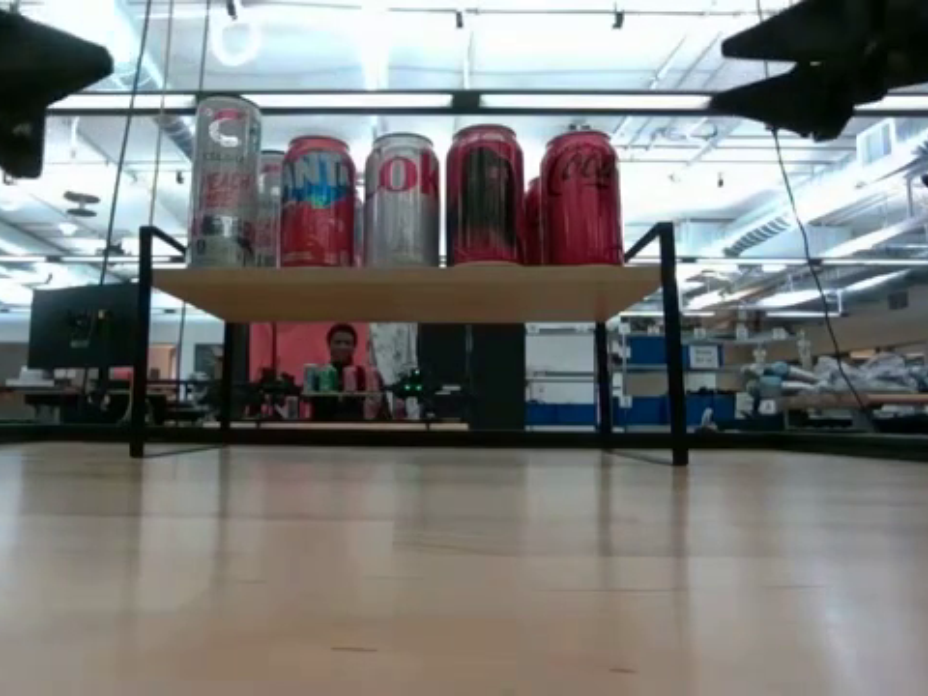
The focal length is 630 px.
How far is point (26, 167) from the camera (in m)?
0.420
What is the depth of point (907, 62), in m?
0.405
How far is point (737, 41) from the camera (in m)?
0.419
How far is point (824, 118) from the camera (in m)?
0.512
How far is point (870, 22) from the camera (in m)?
0.367
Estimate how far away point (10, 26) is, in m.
0.339
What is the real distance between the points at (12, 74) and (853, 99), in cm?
57.1
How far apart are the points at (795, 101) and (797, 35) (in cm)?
10.0
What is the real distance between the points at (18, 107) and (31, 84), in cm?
1.5
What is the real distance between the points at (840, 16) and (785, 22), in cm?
2.9
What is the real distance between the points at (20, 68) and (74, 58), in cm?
2.8
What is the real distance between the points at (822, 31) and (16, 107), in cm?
48.9
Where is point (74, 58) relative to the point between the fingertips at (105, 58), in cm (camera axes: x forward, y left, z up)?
-1.3, 1.1, -0.6
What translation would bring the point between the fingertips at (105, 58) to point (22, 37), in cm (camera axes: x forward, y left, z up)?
-2.0, 3.6, 0.2
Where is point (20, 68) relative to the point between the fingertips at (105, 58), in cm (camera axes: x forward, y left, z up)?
-2.4, 3.4, -1.6
